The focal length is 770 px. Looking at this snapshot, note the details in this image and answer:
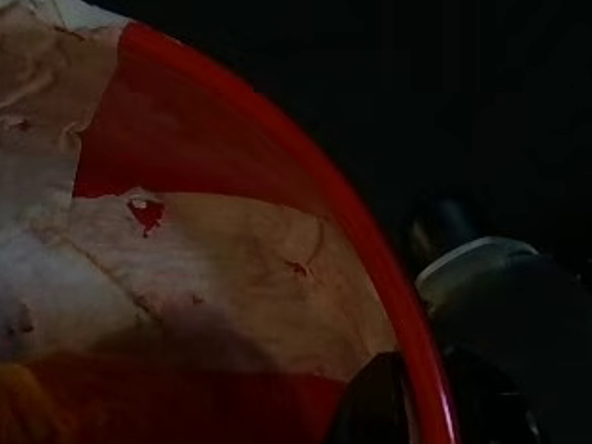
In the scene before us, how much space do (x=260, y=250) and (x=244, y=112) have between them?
50 mm

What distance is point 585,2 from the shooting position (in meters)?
0.585

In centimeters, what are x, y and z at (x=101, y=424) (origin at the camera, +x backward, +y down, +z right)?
(-15.7, 4.1, -3.9)

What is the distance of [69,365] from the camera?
6.38 inches

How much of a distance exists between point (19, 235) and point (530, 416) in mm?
98

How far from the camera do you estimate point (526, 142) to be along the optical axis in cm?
60.3

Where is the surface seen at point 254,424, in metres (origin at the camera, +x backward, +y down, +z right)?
(-0.144, 0.038, -0.008)

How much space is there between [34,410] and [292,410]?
0.173ft

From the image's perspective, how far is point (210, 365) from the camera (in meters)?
0.148

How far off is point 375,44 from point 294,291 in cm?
49.7

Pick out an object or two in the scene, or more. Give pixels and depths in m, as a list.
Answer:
- red-and-white packet (53, 420): 0.157 m

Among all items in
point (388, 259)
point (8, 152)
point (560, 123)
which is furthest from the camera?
point (560, 123)

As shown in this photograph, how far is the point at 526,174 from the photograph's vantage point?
606mm

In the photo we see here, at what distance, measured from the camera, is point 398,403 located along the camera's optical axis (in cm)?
7.8

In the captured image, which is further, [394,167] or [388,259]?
[394,167]

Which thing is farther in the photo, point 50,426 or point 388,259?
point 50,426

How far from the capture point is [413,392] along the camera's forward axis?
0.080 meters

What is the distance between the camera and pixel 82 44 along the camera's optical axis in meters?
0.096
